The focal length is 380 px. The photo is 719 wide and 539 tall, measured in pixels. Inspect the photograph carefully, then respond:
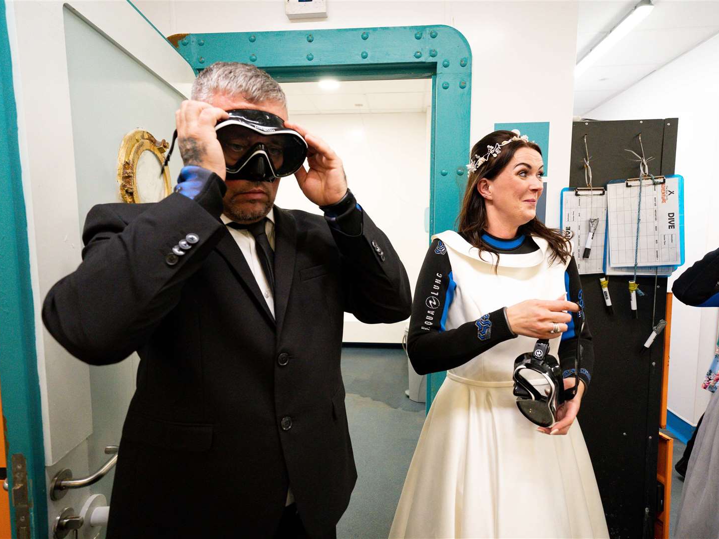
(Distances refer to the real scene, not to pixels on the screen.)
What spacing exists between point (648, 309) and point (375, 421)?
2302 millimetres

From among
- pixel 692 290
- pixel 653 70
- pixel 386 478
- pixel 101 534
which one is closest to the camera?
pixel 101 534

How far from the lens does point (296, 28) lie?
1.82 metres

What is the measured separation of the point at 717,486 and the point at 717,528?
157 millimetres

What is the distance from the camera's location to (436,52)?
5.75 ft

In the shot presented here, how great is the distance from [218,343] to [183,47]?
1.68m

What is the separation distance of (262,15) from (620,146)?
185 centimetres

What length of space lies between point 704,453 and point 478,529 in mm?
1213

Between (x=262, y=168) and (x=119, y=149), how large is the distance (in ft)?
2.49

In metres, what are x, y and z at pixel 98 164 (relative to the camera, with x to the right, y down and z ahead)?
(-0.78, -0.31, 1.16)

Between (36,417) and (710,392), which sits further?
(710,392)

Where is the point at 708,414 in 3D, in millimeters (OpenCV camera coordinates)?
(1546, 643, 1607)

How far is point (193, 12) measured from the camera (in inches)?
72.6

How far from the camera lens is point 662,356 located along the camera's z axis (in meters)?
1.82

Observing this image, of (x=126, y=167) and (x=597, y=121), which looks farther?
(x=597, y=121)

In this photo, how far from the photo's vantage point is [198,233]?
67 centimetres

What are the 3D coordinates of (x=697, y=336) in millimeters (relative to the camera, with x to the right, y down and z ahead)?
(2757, 549, 2963)

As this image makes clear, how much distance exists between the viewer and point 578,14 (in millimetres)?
2498

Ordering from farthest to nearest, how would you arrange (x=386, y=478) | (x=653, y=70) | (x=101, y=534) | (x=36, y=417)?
1. (x=653, y=70)
2. (x=386, y=478)
3. (x=101, y=534)
4. (x=36, y=417)

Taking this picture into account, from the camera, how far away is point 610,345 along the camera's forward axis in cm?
186

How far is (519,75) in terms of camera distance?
1.74 meters

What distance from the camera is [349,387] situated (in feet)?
13.4

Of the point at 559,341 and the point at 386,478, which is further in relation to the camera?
the point at 386,478
